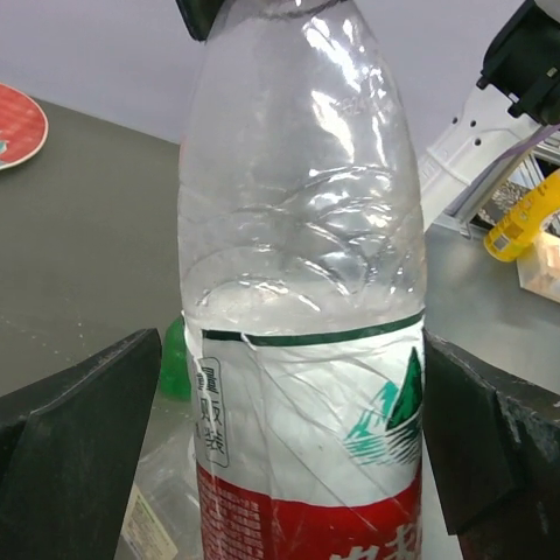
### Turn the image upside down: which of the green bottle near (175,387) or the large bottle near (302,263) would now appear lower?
the large bottle

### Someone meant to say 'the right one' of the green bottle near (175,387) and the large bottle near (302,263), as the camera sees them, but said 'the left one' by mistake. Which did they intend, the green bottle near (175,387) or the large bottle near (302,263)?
the large bottle

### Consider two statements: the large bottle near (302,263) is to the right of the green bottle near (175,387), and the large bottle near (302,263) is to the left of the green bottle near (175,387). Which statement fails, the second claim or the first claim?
the second claim

